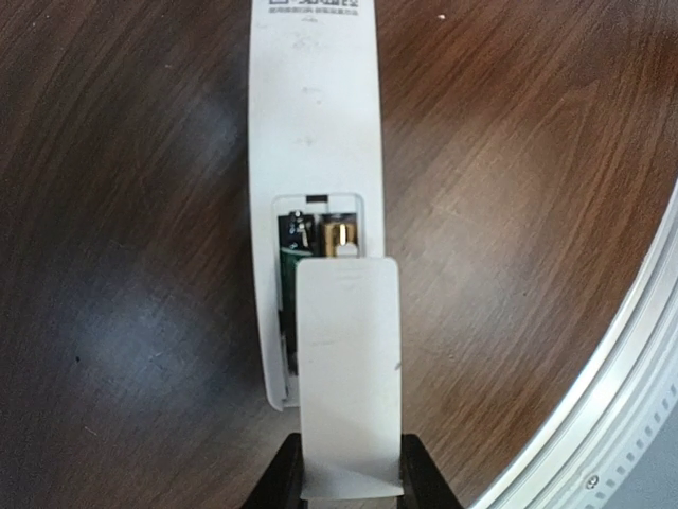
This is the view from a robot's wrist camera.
Query: what's the real distance pixel <482, 382> to pixel <180, 19>
Result: 17.7 cm
Query: At what distance from the camera does pixel <180, 19> appear?
Result: 9.3 cm
Query: Judging from the image, how far is pixel <321, 231> from pixel <282, 104>?
Result: 3.5 cm
